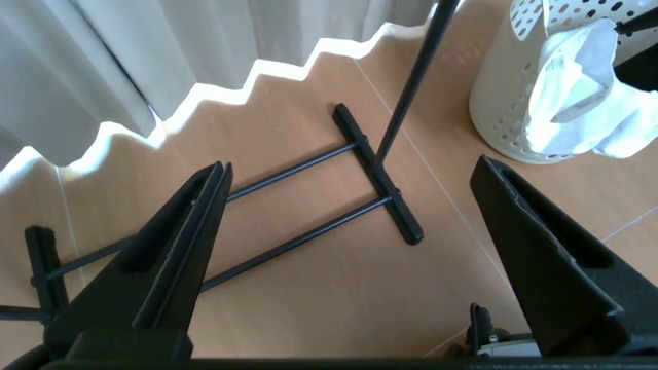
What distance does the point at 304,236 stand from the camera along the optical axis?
0.766m

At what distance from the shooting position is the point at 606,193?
34.11 inches

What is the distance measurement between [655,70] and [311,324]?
33.10 inches

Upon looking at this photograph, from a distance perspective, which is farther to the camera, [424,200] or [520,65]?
[424,200]

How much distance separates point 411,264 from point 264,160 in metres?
0.438

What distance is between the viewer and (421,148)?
2.921 feet

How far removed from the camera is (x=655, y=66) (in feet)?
2.101

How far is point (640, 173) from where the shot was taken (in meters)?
0.896

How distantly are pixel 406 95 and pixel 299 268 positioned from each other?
0.437 meters

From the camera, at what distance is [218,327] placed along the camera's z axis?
2.307ft

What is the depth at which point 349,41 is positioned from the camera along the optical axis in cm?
98.9

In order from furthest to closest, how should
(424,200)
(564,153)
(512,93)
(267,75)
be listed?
1. (267,75)
2. (424,200)
3. (512,93)
4. (564,153)

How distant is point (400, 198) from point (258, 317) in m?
0.414

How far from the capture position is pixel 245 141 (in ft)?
2.872

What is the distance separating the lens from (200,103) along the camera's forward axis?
909mm

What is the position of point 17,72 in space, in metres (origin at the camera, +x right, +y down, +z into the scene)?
(-0.558, -0.204, 0.606)

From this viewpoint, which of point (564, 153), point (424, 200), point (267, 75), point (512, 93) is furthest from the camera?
point (267, 75)

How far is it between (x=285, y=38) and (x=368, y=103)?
27.9cm

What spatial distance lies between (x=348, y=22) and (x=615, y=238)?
883 millimetres

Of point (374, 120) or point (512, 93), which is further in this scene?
point (374, 120)

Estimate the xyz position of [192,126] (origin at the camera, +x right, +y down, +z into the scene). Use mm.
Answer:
(-350, -153, 885)

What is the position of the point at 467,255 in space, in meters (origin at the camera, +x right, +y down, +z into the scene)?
(0.332, 0.165, 0.783)

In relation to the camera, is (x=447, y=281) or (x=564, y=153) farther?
(x=447, y=281)
